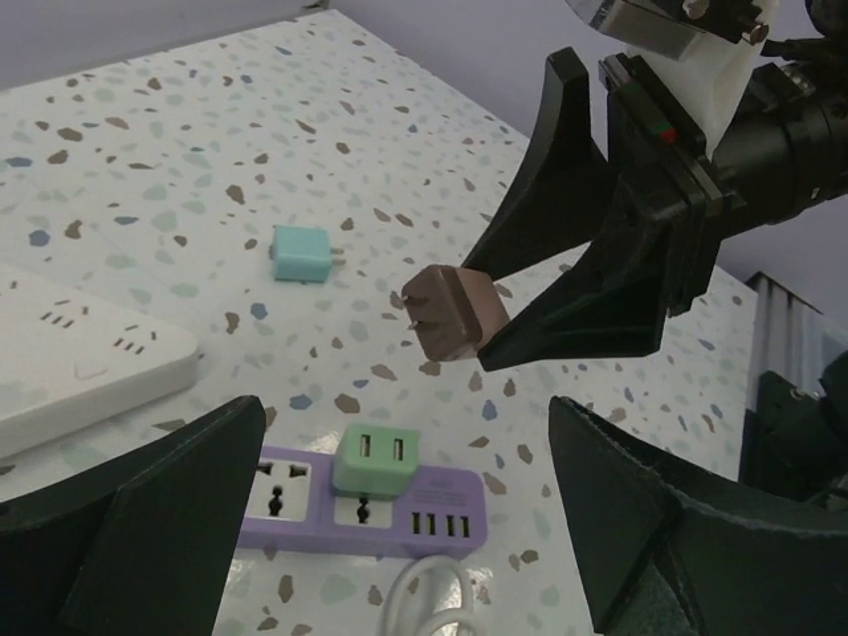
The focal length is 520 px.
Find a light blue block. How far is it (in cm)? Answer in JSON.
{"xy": [301, 248], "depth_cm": 40.4}
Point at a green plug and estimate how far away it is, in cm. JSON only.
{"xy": [375, 464], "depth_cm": 26.7}
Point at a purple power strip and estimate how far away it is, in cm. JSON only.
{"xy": [443, 502], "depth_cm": 31.6}
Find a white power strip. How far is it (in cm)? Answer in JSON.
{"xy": [84, 361], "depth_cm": 28.2}
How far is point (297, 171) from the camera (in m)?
0.497
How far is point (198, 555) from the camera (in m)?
0.105
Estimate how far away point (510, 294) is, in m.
0.497
